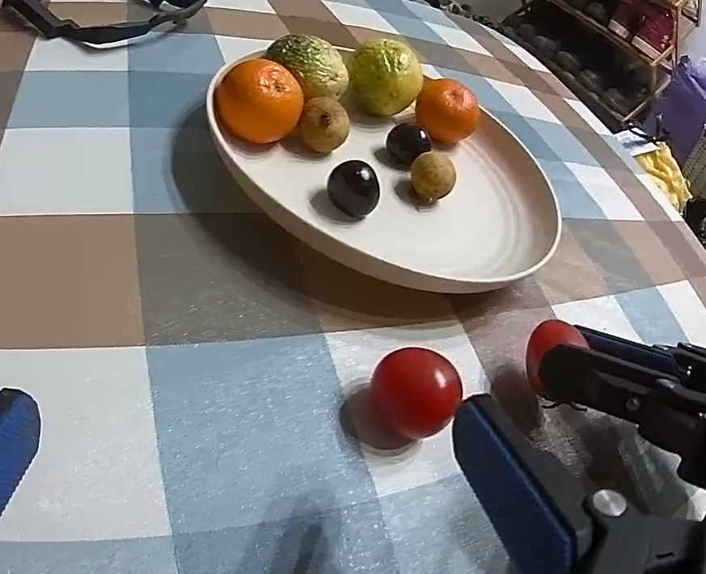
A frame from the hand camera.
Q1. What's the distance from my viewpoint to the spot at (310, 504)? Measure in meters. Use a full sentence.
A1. The spot at (310, 504) has a depth from the camera of 0.143 m.

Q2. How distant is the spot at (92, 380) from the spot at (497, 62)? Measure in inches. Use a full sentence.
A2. The spot at (497, 62) and the spot at (92, 380) sit about 20.4 in from each other.

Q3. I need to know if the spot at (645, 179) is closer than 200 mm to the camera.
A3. nope

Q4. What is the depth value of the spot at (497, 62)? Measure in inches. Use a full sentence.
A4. The estimated depth of the spot at (497, 62) from the camera is 19.7 in.

